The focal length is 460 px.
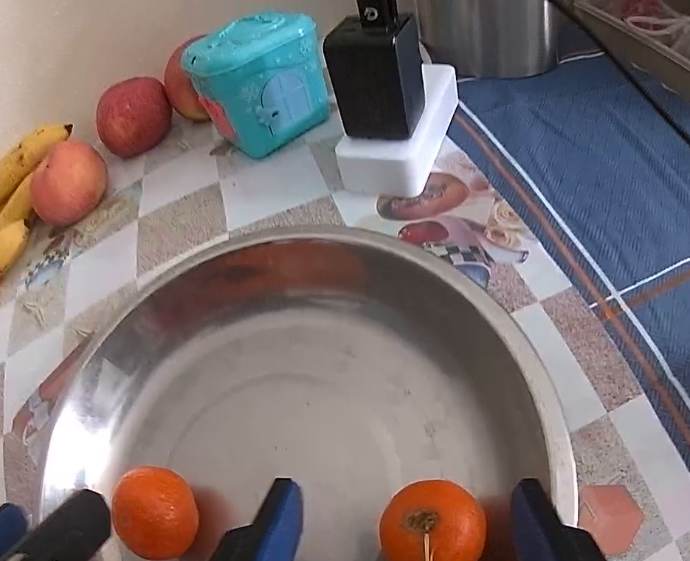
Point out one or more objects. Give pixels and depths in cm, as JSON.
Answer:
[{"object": "blue cloth", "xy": [626, 197], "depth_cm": 22.5}, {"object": "stem-side orange", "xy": [432, 531], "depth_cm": 12.2}, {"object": "black charger", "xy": [375, 80], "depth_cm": 21.3}, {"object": "steel bowl", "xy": [325, 337], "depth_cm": 20.9}, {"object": "white block", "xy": [397, 153], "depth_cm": 24.0}]

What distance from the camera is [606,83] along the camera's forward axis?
0.303 metres

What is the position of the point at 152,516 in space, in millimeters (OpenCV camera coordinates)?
(-77, 85, 146)

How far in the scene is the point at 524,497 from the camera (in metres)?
0.094

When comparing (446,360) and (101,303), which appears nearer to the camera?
(446,360)

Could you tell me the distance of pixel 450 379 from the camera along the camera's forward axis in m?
0.178

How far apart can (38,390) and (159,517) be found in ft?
0.539

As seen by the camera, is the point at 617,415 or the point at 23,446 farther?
the point at 23,446

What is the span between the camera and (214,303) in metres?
0.223

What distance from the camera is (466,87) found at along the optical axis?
32.2 centimetres

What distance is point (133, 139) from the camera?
359 mm

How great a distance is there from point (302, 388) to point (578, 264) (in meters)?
0.147

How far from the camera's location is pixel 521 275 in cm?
20.8

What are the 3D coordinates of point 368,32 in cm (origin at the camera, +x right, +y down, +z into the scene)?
(0.7, -12.4, 20.1)

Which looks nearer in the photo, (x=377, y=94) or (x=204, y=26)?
(x=377, y=94)

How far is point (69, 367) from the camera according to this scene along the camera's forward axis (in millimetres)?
246

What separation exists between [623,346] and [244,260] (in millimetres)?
181

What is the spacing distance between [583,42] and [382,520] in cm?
44.3
